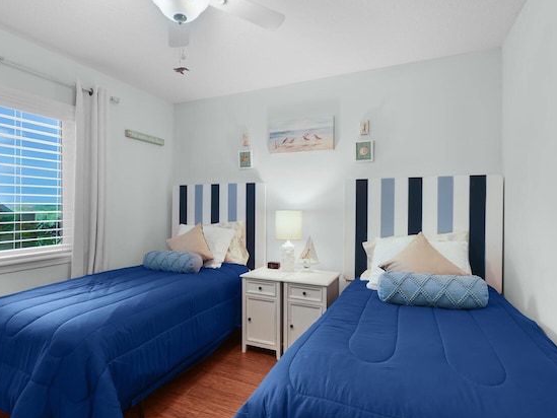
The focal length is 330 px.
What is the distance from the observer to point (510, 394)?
3.47 ft

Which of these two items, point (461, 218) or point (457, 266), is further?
point (461, 218)

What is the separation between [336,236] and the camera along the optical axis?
3.10 meters

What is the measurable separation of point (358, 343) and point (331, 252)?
5.62ft

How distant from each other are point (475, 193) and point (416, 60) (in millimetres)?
1199

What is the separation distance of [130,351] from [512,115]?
9.28 ft

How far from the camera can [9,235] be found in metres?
2.33

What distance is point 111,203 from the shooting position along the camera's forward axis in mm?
3073

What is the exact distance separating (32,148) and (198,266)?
1593 millimetres

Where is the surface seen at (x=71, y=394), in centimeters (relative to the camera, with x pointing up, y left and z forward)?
(-82, 92, 141)

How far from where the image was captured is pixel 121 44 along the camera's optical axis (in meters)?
2.41

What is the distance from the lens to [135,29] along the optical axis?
2.21 m

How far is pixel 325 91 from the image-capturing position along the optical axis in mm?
3142

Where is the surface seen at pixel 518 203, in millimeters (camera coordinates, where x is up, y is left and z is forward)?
(36, -1552, 2208)

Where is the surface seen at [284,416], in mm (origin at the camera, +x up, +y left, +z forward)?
(-688, -18, 1087)

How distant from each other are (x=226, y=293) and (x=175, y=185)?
1.64m

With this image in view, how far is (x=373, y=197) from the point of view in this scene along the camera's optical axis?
2.90m

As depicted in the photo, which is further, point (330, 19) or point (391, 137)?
point (391, 137)

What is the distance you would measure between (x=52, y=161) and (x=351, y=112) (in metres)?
2.62

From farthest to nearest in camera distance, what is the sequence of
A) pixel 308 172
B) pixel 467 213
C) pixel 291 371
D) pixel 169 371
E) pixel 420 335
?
pixel 308 172 → pixel 467 213 → pixel 169 371 → pixel 420 335 → pixel 291 371

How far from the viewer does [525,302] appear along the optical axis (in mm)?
2043

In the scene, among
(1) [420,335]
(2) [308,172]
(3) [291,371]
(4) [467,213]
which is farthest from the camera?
(2) [308,172]

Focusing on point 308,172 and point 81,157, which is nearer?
point 81,157
